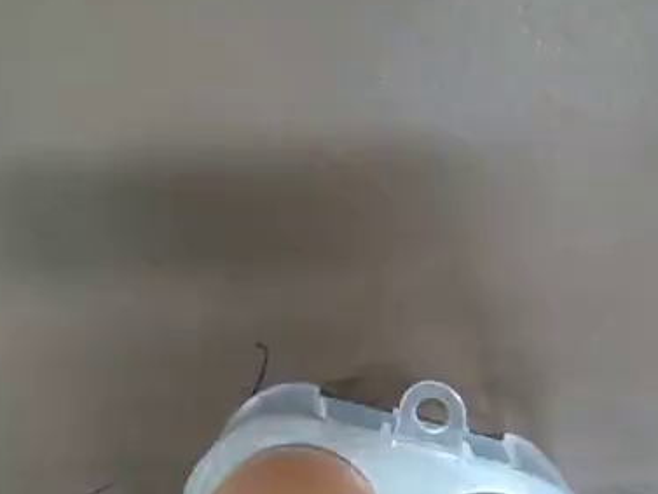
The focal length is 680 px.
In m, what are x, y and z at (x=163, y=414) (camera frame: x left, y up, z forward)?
(0.046, -0.047, 0.184)

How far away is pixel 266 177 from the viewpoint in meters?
0.175

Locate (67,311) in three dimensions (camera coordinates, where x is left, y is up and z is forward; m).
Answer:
(0.071, -0.018, 0.183)

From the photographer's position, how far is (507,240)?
0.564 feet

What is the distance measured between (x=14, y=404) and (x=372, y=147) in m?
0.122

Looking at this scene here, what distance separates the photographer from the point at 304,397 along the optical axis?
0.566 feet

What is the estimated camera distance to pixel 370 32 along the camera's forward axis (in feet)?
0.554

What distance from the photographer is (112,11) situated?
173 millimetres

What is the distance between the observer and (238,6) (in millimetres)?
171

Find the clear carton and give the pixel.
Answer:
(381,456)

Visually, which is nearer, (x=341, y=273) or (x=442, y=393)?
(x=442, y=393)

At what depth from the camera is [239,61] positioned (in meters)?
0.172

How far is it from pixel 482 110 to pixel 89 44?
0.099 metres

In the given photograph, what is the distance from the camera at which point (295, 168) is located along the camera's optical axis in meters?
0.174

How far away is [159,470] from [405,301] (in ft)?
0.277

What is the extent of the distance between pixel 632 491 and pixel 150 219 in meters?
0.148
